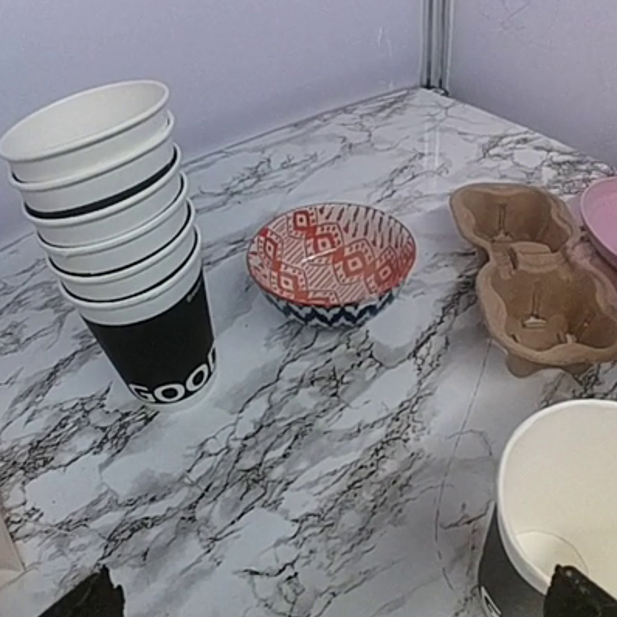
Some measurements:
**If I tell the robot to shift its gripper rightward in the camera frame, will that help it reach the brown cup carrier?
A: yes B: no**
A

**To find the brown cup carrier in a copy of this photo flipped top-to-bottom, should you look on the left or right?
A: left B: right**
B

